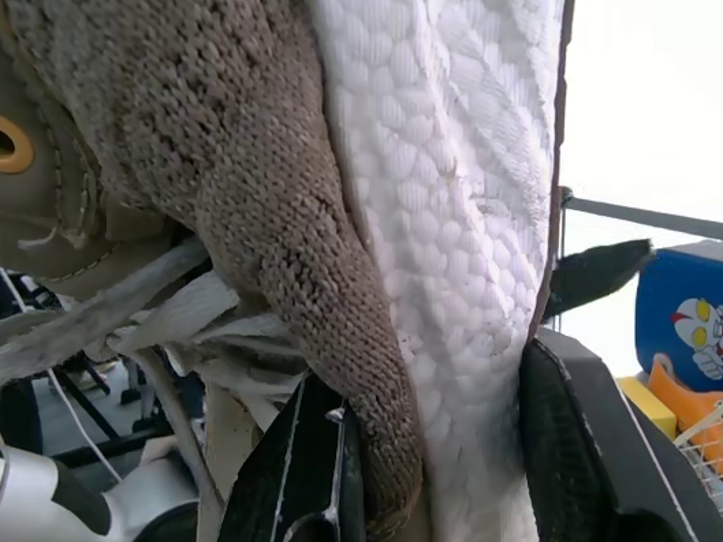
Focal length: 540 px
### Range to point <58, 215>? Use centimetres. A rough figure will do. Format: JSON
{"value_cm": 9}

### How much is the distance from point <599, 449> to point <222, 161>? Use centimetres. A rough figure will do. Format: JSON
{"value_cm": 6}

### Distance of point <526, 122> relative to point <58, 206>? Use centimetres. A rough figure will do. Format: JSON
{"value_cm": 8}

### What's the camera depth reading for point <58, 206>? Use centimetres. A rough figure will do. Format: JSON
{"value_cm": 9}

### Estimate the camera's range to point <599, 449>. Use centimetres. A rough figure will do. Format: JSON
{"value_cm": 6}

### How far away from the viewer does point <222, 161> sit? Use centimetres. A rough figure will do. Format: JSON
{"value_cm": 6}

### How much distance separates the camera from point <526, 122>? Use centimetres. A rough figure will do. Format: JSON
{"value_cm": 8}

